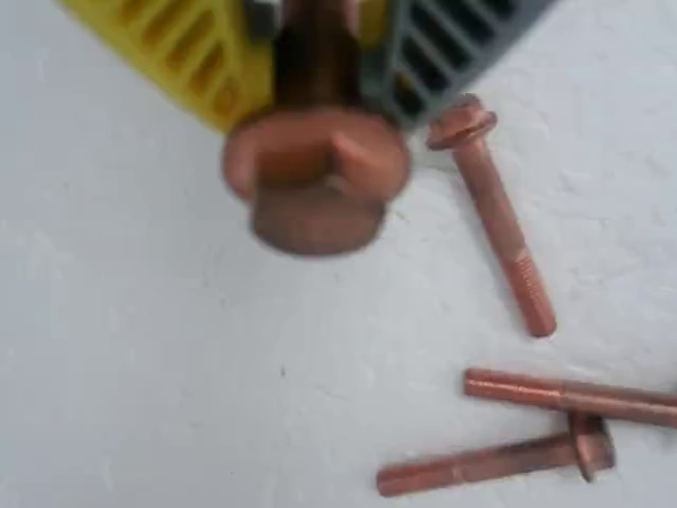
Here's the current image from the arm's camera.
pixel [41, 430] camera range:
9.4 inches
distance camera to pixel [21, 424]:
9.4 inches
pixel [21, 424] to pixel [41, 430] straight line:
0.4 inches
